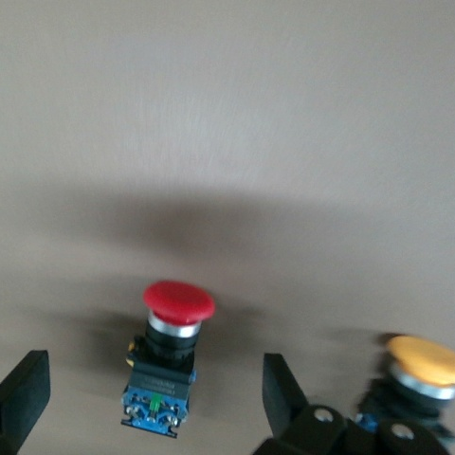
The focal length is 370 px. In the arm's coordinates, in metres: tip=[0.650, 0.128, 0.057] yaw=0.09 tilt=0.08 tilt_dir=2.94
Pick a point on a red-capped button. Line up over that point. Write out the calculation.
Red-capped button: pixel (169, 354)
Where the gripper would land: (166, 338)
Error right in the image: about 0.001 m
Error up in the image: about -0.010 m
Image right, in the arm's axes = (cos(yaw), sin(yaw)) = (cos(0.09), sin(0.09)) = (0.996, 0.090)
Image up, in the arm's axes = (-sin(yaw), cos(yaw)) = (-0.090, 0.996)
Move = error right * image right + error up * image up = 0.001 * (0.996, 0.090) + (-0.010) * (-0.090, 0.996) = (0.002, -0.010) m
Target = tip + move = (0.650, 0.128) + (0.002, -0.010) = (0.652, 0.118) m
Distance to move = sqrt(0.002^2 + (-0.010)^2) = 0.010 m
Lined up already (within 0.02 m)? 0.010 < 0.02, so yes
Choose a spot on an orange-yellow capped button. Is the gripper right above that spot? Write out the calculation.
Orange-yellow capped button: pixel (424, 369)
Where the gripper would land: (166, 338)
Error right in the image: about 0.133 m
Error up in the image: about -0.017 m
Image right, in the arm's axes = (cos(yaw), sin(yaw)) = (cos(0.09), sin(0.09)) = (0.996, 0.090)
Image up, in the arm's axes = (-sin(yaw), cos(yaw)) = (-0.090, 0.996)
Move = error right * image right + error up * image up = 0.133 * (0.996, 0.090) + (-0.017) * (-0.090, 0.996) = (0.134, -0.005) m
Target = tip + move = (0.650, 0.128) + (0.134, -0.005) = (0.784, 0.123) m
Distance to move = sqrt(0.134^2 + (-0.005)^2) = 0.134 m
Lined up (within 0.02 m)? 0.134 >= 0.02, so no
